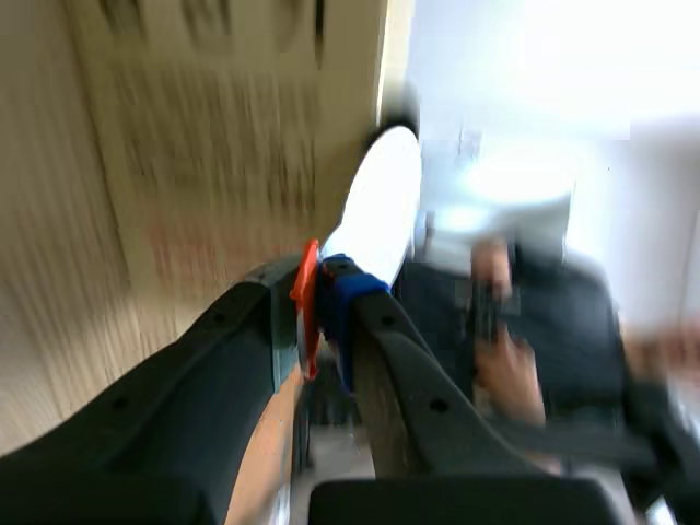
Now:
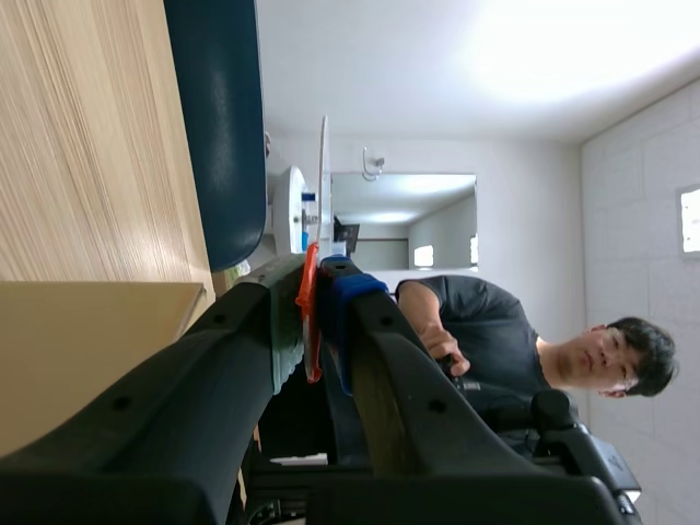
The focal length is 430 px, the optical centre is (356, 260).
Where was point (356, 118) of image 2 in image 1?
[460, 98]
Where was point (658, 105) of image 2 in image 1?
out of view
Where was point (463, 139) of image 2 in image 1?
[569, 137]
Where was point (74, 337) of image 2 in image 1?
out of view
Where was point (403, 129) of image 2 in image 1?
[507, 117]
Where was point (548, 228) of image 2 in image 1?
[649, 245]
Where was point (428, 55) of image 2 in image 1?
[554, 30]
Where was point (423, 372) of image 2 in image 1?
on the gripper
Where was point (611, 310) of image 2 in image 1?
out of view
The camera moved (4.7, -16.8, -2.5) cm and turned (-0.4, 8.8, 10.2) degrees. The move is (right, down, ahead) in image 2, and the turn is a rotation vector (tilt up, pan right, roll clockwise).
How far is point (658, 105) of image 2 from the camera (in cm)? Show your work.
Same point in image 1: out of view, so can't triangulate
Depth by eye ~ 213.3 cm
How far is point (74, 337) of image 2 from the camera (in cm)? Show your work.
Same point in image 1: out of view, so can't triangulate
Depth by eye ~ 16.4 cm
